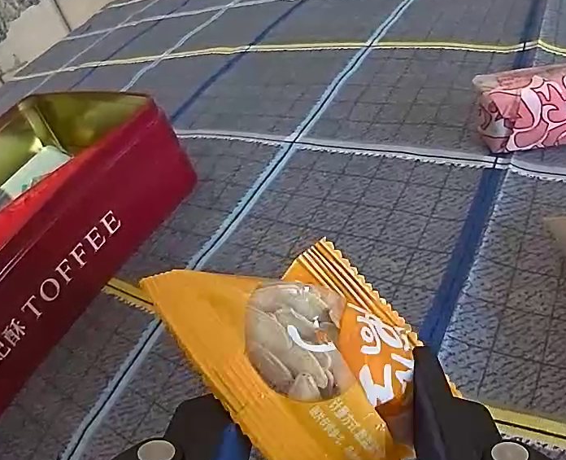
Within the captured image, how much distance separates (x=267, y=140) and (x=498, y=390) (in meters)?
0.179

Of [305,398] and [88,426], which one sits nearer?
[305,398]

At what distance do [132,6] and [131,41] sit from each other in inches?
8.44

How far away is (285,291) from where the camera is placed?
105 millimetres

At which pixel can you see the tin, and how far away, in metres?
[28,320], 0.192 metres

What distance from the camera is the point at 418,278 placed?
6.65 inches

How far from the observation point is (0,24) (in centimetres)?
138.3

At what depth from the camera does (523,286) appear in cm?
15.2

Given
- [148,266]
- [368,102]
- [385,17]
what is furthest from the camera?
[385,17]

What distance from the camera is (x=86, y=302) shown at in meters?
0.216

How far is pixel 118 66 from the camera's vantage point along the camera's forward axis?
46.2 cm

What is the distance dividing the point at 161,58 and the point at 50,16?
1.127 meters

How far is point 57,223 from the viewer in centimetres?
19.7

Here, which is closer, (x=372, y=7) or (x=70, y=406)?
(x=70, y=406)

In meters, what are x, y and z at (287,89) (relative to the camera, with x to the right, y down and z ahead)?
(0.002, -0.086, 0.301)

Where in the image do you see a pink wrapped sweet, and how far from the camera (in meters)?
[536, 108], 0.178 meters

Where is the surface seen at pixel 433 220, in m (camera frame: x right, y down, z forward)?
(0.058, -0.004, 0.187)

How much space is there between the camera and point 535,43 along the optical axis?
250mm

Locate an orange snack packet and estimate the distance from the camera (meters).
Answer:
(296, 377), 0.093 meters

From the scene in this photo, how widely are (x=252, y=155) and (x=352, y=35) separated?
0.142 metres
